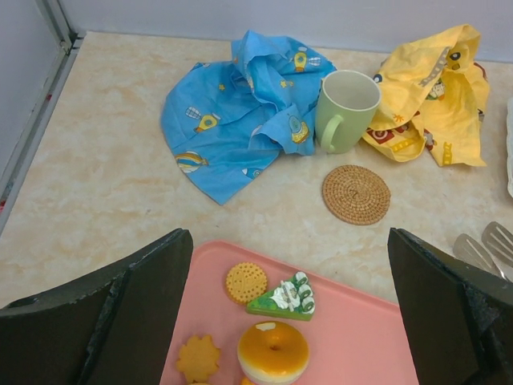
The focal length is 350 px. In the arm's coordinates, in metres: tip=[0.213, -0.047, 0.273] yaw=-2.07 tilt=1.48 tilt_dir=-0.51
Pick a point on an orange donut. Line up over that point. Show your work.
Orange donut: at (272, 351)
Going straight down, the gripper lands at: (260, 344)
Offset right in the picture ≈ 0.011 m
Offset up in the picture ≈ -0.008 m
Picture right, in the arm's axes = (cos(yaw), sin(yaw)) = (cos(-2.07), sin(-2.07)) = (-0.479, -0.878)
Picture up, in the arm's axes = (-sin(yaw), cos(yaw)) = (0.878, -0.479)
Move = offset right × picture right + offset up × picture up = 0.011 × (-0.479, -0.878) + (-0.008) × (0.878, -0.479) = (-0.012, -0.006) m
Target = tip + move = (0.213, -0.047) + (-0.012, -0.006) = (0.201, -0.053) m
Distance to move = √((-0.012)² + (-0.006)²) = 0.013 m
Lined up to begin with (within 0.02 m)? 0.013 < 0.02, so yes
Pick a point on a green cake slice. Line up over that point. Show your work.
Green cake slice: at (283, 296)
Going straight down, the gripper lands at: (260, 344)
Offset right in the picture ≈ 0.023 m
Offset up in the picture ≈ 0.048 m
Picture right, in the arm's axes = (cos(yaw), sin(yaw)) = (cos(-2.07), sin(-2.07)) = (-0.479, -0.878)
Picture up, in the arm's axes = (-sin(yaw), cos(yaw)) = (0.878, -0.479)
Move = offset right × picture right + offset up × picture up = 0.023 × (-0.479, -0.878) + 0.048 × (0.878, -0.479) = (0.031, -0.043) m
Target = tip + move = (0.213, -0.047) + (0.031, -0.043) = (0.244, -0.090) m
Distance to move = √(0.031² + (-0.043)²) = 0.053 m
Lined up to begin with (within 0.02 m)? 0.053 ≥ 0.02, so no
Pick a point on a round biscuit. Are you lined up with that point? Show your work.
Round biscuit: at (246, 281)
Going straight down, the gripper lands at: (260, 344)
Offset right in the picture ≈ -0.017 m
Offset up in the picture ≈ 0.073 m
Picture right, in the arm's axes = (cos(yaw), sin(yaw)) = (cos(-2.07), sin(-2.07)) = (-0.479, -0.878)
Picture up, in the arm's axes = (-sin(yaw), cos(yaw)) = (0.878, -0.479)
Move = offset right × picture right + offset up × picture up = -0.017 × (-0.479, -0.878) + 0.073 × (0.878, -0.479) = (0.072, -0.020) m
Target = tip + move = (0.213, -0.047) + (0.072, -0.020) = (0.285, -0.067) m
Distance to move = √(0.072² + (-0.020)²) = 0.075 m
Lined up (within 0.02 m)? 0.075 ≥ 0.02, so no
